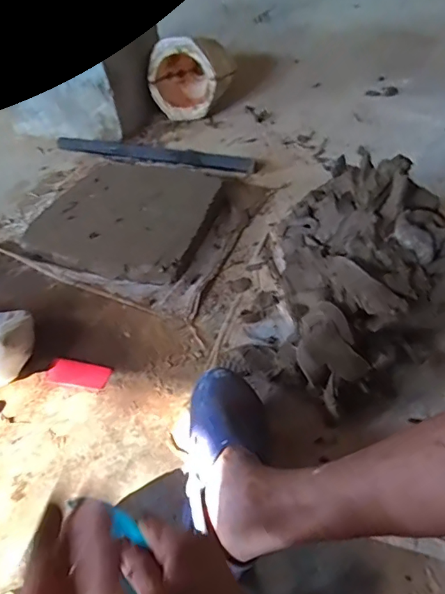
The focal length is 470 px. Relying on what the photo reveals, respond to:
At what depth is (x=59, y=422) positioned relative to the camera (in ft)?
2.358

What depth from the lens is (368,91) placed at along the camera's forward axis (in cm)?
138.3

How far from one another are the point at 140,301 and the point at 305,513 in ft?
1.664

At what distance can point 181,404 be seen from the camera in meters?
0.719

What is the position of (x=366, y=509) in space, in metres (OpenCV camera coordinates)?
(0.135, 0.200, 0.444)

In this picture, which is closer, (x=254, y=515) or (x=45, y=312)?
(x=254, y=515)

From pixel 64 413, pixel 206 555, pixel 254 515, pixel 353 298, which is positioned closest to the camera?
pixel 206 555

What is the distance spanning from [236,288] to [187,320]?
113 millimetres

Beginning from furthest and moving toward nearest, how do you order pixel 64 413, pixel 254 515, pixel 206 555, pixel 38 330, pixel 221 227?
pixel 221 227, pixel 38 330, pixel 64 413, pixel 254 515, pixel 206 555

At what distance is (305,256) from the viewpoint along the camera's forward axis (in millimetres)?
706

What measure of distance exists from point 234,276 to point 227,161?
36.2 centimetres

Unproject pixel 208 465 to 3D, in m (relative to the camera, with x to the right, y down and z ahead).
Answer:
(-0.017, 0.202, 0.566)

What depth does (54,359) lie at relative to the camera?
79.1 centimetres

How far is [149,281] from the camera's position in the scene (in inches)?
35.65

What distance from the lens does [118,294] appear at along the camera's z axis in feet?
2.917

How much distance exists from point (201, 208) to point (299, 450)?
1.724ft

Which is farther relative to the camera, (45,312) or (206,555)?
(45,312)

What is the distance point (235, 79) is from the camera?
54.17 inches

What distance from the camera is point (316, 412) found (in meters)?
0.681

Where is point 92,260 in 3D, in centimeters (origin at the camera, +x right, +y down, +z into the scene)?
(-25.9, -7.3, 93.9)

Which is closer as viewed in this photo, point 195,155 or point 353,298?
point 353,298

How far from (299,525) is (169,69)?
126.9cm

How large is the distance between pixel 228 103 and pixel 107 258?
2.348 feet
